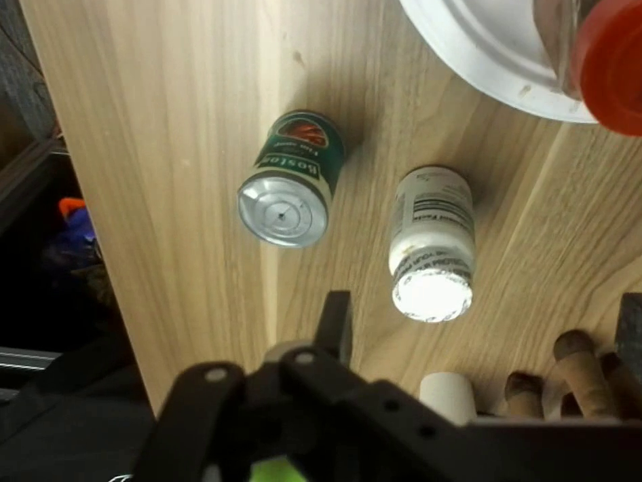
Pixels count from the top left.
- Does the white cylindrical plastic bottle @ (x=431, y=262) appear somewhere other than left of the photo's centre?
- yes
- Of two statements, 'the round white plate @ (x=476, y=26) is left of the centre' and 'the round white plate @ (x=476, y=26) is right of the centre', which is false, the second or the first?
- the first
